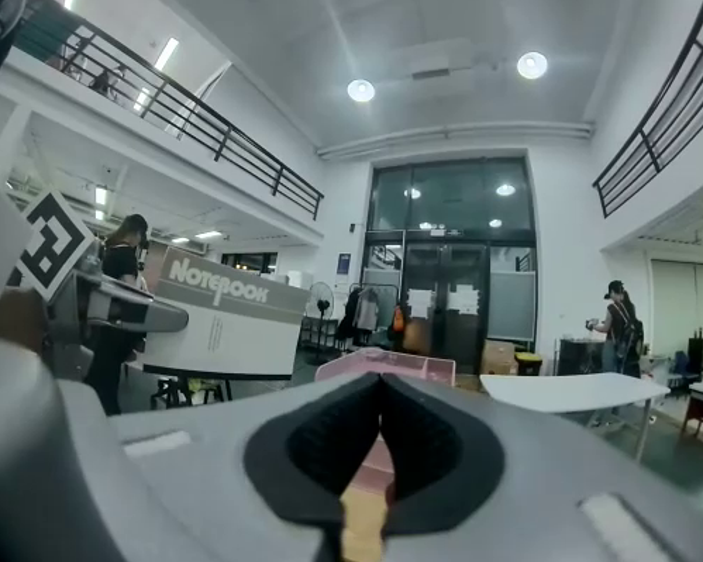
depth of the organizer located at (x=388, y=366)
Report lengths in meters. Roughly is fine. 0.7 m.
From this vantage point, how far off is pixel (x=317, y=250)? Report lengths in meters. Roughly is fine. 5.0 m.
Tell me the distance from the viewpoint to pixel (x=219, y=166). Report lengths in meters. Roughly is fine. 2.7 m.
Has pixel (x=376, y=264) got more than 10 m of space between it and the camera? (yes/no) No.
